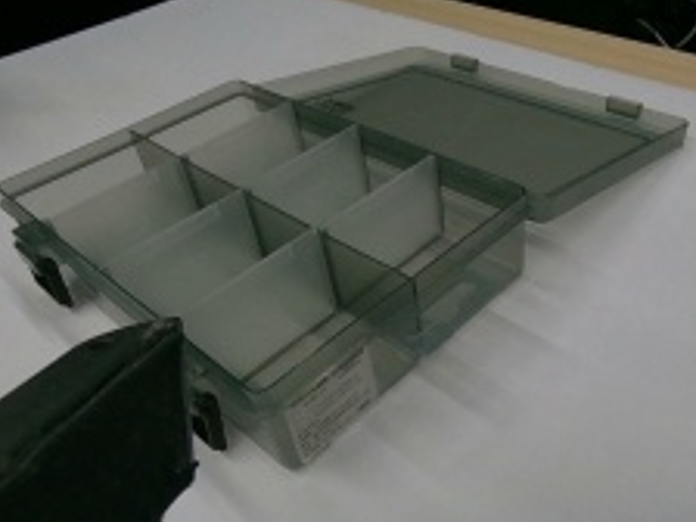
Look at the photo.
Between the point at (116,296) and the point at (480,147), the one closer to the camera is the point at (116,296).
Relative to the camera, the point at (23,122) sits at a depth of 481 millimetres.
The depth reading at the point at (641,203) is 301 millimetres.
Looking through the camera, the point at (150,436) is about 79 millimetres away.
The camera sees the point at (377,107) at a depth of 411 millimetres.
